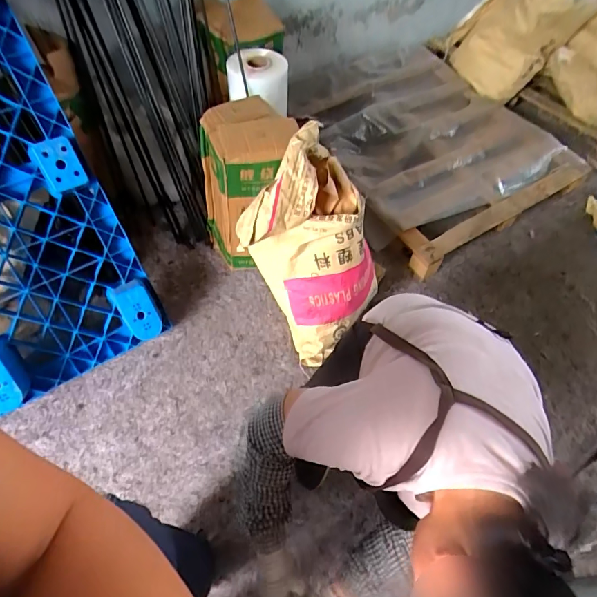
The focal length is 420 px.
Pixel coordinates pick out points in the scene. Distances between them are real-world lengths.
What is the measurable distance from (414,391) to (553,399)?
912 mm

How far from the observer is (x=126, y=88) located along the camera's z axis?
1333 millimetres

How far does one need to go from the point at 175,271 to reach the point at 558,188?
57.50 inches

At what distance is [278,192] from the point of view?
3.418 feet

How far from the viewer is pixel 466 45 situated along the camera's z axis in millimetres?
1901

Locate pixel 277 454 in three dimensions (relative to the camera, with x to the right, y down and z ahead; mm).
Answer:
(-39, 285, 773)

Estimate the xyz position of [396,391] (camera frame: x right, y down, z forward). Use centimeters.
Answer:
(15.7, 15.0, 68.1)

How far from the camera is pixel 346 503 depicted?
1.156 meters

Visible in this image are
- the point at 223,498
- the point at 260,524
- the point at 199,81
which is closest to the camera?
the point at 260,524

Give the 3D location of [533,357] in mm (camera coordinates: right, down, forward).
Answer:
(780, 196, 1402)

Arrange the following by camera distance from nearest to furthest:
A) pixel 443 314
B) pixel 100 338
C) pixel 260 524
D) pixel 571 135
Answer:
pixel 260 524 → pixel 443 314 → pixel 100 338 → pixel 571 135

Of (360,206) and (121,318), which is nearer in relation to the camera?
(360,206)

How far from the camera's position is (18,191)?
117.4 cm

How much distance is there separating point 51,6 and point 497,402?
147.4cm

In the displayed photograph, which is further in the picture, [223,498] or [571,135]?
[571,135]

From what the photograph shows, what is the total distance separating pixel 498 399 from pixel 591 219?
1.315 m

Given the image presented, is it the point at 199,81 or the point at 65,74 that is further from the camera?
the point at 199,81

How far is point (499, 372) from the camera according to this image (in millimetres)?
746

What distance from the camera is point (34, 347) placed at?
4.163 ft

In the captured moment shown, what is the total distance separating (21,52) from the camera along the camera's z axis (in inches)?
41.36

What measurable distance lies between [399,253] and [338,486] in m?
0.838

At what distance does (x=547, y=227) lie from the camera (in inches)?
67.74

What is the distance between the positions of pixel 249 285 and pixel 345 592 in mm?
946
